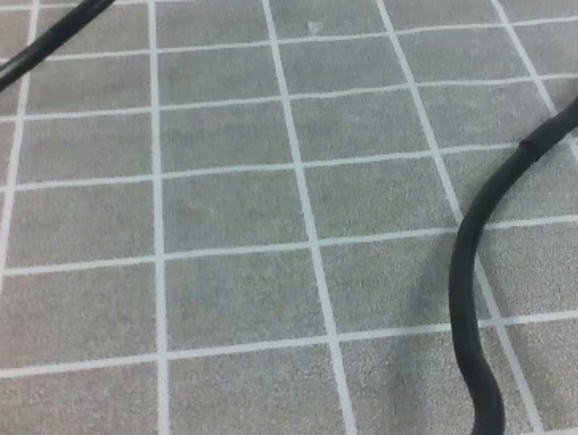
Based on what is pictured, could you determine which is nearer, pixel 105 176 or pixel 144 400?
pixel 144 400

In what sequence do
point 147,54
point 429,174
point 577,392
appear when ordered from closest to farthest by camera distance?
point 577,392 → point 429,174 → point 147,54

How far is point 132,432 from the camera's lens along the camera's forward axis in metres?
0.26

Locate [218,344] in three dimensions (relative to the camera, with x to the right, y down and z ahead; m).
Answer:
(-0.020, 0.036, 0.276)

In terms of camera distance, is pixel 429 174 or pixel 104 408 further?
pixel 429 174

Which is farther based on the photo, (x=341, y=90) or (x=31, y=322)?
(x=341, y=90)

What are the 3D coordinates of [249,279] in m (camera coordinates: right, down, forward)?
(-0.012, 0.019, 0.293)

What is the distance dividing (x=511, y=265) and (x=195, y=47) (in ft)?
0.53

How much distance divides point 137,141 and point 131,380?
10.4cm

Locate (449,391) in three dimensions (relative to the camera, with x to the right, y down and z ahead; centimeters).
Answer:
(4.3, 4.6, 25.8)

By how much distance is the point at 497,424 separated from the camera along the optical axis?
231mm

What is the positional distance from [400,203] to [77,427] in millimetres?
122

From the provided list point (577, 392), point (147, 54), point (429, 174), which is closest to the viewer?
point (577, 392)

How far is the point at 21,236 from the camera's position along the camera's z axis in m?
0.31

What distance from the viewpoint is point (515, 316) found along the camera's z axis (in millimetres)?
275

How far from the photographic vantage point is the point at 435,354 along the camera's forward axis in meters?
0.27

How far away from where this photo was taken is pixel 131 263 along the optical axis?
301 millimetres

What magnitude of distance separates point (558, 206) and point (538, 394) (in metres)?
0.07

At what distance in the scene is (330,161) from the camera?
32.8cm

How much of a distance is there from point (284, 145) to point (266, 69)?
0.05 m

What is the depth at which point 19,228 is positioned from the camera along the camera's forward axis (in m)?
0.32

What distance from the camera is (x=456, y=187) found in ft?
1.03

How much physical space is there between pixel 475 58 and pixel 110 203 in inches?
5.82
